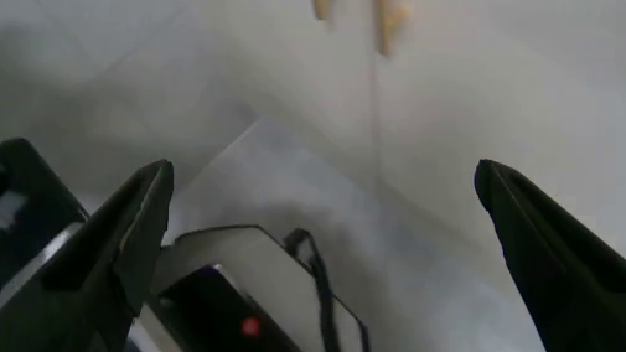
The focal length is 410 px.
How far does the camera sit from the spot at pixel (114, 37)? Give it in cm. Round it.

65

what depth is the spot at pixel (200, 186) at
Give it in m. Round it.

1.03

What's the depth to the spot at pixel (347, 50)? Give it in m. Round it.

0.46

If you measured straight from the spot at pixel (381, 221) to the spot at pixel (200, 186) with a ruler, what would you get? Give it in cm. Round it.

46

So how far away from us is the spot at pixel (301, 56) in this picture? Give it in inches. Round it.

22

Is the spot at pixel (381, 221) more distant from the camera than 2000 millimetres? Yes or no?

No

